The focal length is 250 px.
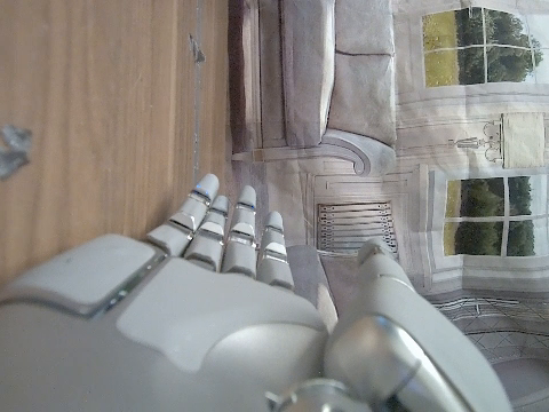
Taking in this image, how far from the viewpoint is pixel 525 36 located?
592 millimetres

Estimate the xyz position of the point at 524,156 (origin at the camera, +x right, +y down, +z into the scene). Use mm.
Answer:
(560, -102, 573)

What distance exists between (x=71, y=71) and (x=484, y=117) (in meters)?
0.733

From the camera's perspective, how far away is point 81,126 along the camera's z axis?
0.095 meters

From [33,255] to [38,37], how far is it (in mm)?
60

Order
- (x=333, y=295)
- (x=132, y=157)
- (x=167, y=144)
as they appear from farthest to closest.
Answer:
(x=333, y=295), (x=167, y=144), (x=132, y=157)

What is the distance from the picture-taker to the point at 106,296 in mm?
57

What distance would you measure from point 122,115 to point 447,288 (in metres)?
0.718

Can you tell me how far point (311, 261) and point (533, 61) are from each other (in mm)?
656

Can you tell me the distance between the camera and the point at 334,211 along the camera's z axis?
0.564 metres

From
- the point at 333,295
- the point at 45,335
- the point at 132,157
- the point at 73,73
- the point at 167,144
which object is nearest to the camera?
the point at 45,335

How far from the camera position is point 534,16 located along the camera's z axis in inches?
23.81

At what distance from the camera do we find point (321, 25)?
0.557m

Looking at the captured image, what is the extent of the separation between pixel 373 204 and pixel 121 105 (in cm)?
55.1

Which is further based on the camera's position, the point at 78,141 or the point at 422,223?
the point at 422,223

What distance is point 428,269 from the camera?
59.3 centimetres

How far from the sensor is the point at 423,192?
1.924 feet

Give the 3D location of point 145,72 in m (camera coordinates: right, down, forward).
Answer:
(-0.074, -0.070, 0.148)

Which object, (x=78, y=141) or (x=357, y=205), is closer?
(x=78, y=141)

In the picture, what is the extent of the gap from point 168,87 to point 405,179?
0.551 meters

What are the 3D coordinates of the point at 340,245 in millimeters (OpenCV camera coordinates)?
(150, 84, 577)

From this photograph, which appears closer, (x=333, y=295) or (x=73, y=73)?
(x=73, y=73)

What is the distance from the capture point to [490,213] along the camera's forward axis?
0.575m
